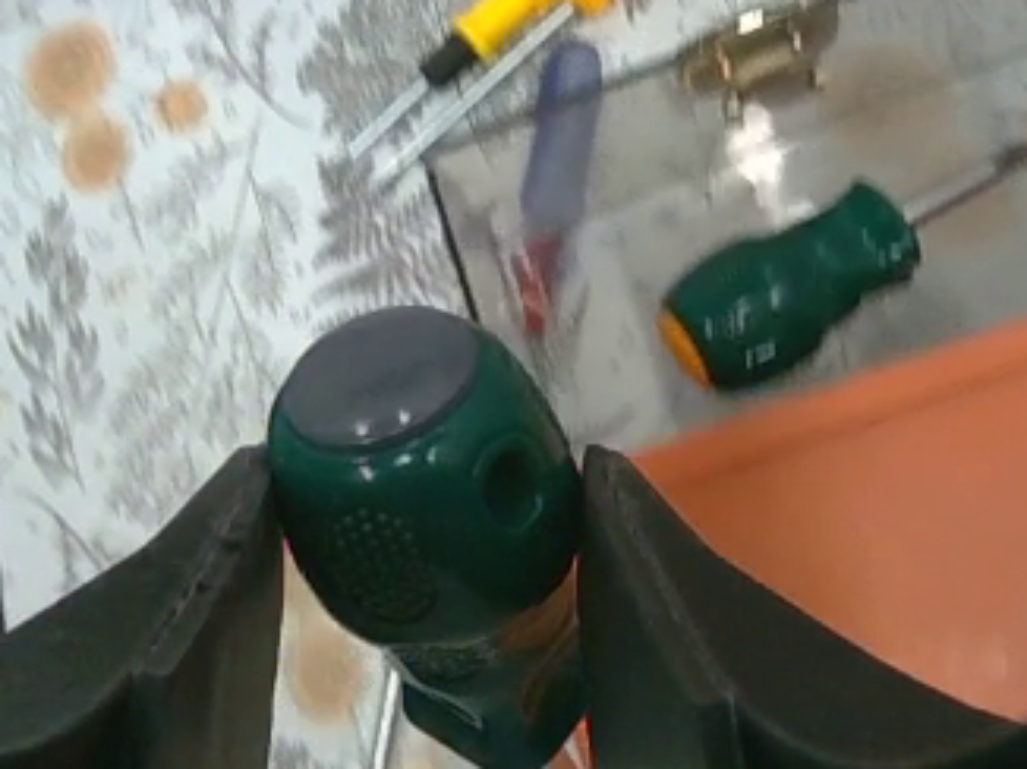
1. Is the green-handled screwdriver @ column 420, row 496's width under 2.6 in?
yes
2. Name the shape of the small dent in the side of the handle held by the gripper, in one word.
Oval
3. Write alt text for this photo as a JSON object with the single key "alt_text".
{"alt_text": "A gripper holds a dark green handle with a grey end cap above a patterned surface, with other tools nearby."}
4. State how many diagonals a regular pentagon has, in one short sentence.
A regular pentagon has five diagonals.
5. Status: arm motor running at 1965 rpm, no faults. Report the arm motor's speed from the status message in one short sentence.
The arm motor is running at 1965 rpm.
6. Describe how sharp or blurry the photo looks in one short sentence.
The photo is rather soft and blurry, especially in the background.
